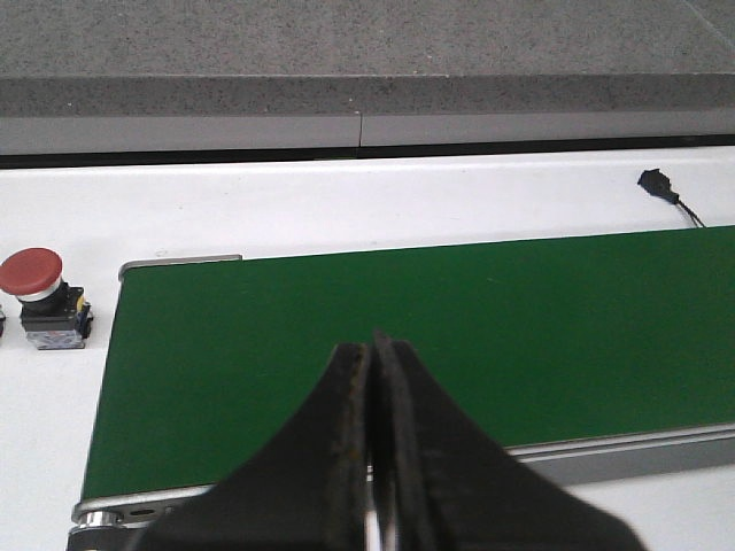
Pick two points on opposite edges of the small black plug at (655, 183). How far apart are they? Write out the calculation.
Physical size ≈ 4.3 cm
Edges: (643, 172), (677, 202)
Apparent size = √((677 − 643)² + (202 − 172)²) = 45 px
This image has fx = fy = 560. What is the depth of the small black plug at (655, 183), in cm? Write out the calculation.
Depth = focal length × physical size ÷ apparent size = 560 × 4.3 ÷ 45 = 53.5 cm
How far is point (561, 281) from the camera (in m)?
0.387
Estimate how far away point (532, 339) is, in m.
0.354
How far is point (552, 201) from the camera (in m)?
0.545
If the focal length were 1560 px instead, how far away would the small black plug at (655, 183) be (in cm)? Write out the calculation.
Depth = focal length × physical size ÷ apparent size = 1560 × 4.3 ÷ 45 = 149.1 cm
